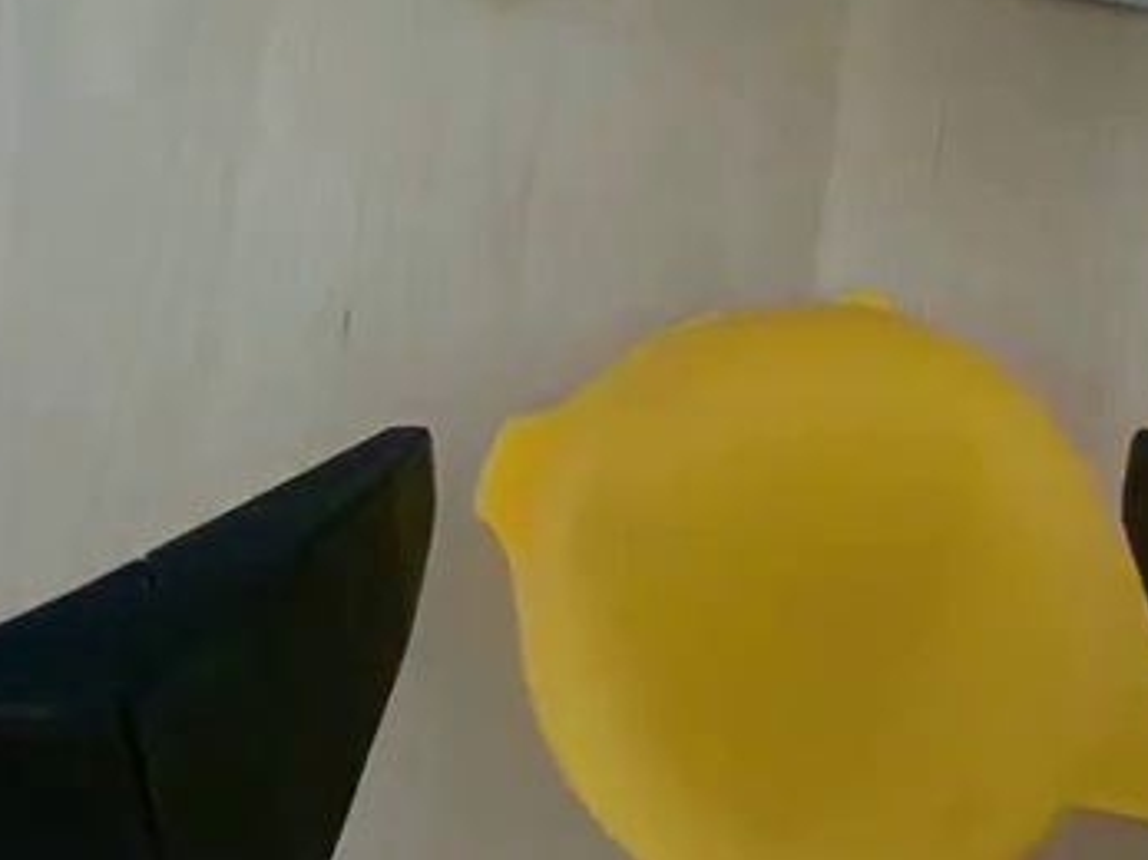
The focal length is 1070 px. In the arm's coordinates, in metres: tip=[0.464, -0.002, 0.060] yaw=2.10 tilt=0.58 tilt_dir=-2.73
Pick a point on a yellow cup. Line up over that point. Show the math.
Yellow cup: at (815, 570)
Spot straight below the gripper: (752, 475)
Error right in the picture ≈ 0.006 m
Error up in the picture ≈ -0.011 m
Picture right, in the arm's axes = (cos(yaw), sin(yaw)) = (cos(2.10), sin(2.10)) = (-0.505, 0.863)
Picture up, in the arm's axes = (-sin(yaw), cos(yaw)) = (-0.863, -0.505)
Move = error right * picture right + error up * picture up = 0.006 * (-0.505, 0.863) + (-0.011) * (-0.863, -0.505) = (0.006, 0.011) m
Goal = tip + move = (0.464, -0.002) + (0.006, 0.011) = (0.470, 0.009) m
Length of the move = sqrt(0.006^2 + 0.011^2) = 0.013 m
Lined up to begin with (within 0.02 m)? 0.013 < 0.02, so yes
